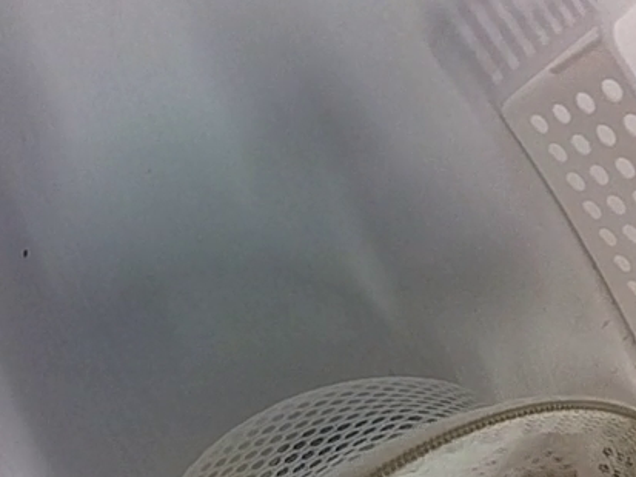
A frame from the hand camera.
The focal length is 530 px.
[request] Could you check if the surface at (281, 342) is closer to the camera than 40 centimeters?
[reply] Yep.
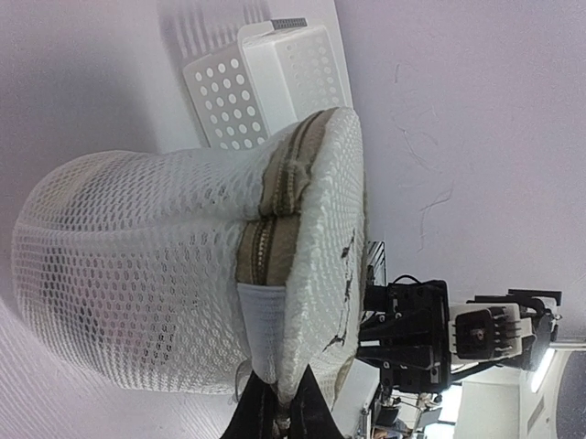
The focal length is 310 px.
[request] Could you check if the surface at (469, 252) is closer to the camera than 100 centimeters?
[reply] Yep.
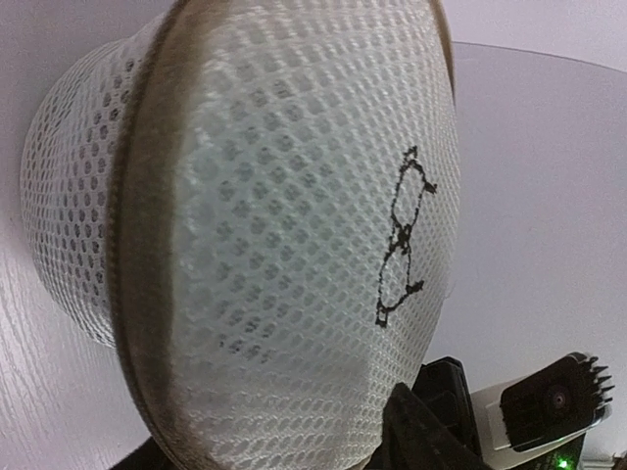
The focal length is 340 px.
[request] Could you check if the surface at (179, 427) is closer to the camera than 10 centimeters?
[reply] Yep.
